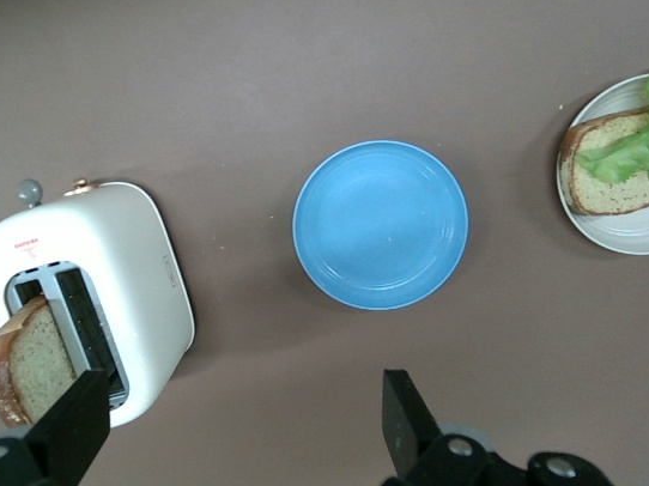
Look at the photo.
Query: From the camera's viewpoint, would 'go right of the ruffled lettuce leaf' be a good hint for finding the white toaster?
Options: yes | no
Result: no
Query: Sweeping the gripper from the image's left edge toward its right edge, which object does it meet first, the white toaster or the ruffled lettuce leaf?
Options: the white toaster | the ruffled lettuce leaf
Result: the white toaster
